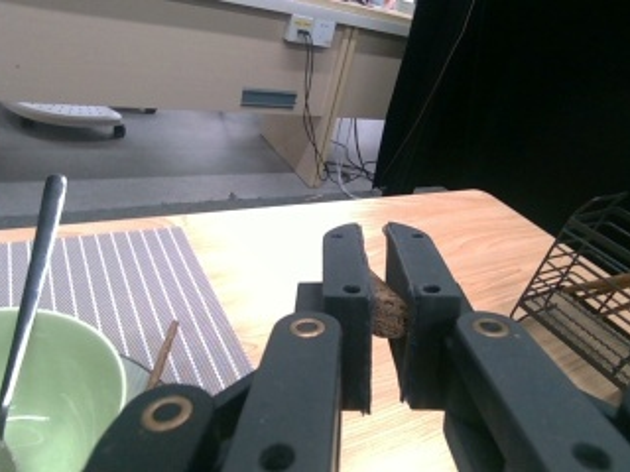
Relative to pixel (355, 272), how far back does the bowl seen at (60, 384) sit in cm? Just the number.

14.3

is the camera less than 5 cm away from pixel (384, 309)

no

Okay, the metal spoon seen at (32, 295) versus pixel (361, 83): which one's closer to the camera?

metal spoon seen at (32, 295)

